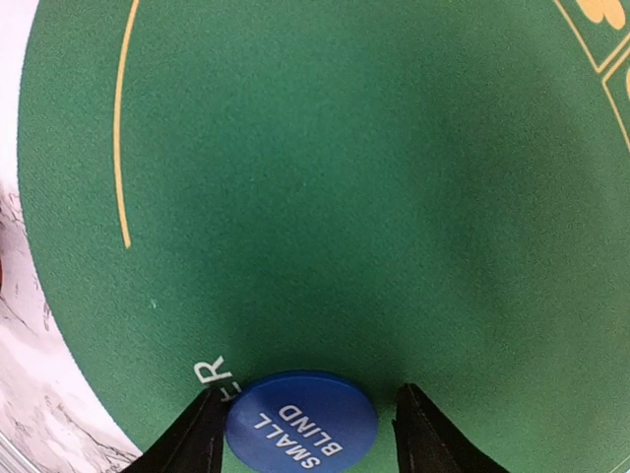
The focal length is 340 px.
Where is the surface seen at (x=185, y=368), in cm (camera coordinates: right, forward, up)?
(-3.6, 9.0, -3.9)

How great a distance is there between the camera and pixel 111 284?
0.274 ft

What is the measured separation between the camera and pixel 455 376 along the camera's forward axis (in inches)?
3.76

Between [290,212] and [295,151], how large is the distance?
15 mm

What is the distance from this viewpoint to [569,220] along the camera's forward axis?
0.279 feet

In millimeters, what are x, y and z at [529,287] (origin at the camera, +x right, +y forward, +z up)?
(69, 90, -16)

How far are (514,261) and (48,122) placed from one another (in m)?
0.140

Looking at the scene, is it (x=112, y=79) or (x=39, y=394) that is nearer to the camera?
(x=112, y=79)

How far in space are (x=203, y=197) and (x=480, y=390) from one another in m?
0.107

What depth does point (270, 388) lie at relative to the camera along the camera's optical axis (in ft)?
0.287

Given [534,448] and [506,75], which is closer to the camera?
[506,75]

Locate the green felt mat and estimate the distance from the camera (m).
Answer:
(315, 178), 0.079 m

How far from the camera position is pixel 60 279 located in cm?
8.2

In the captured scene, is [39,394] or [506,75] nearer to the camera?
[506,75]

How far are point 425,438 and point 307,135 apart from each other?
0.077 meters

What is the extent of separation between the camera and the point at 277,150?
0.078 metres

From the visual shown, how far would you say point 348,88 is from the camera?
0.075 metres

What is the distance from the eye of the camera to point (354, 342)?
0.090 meters
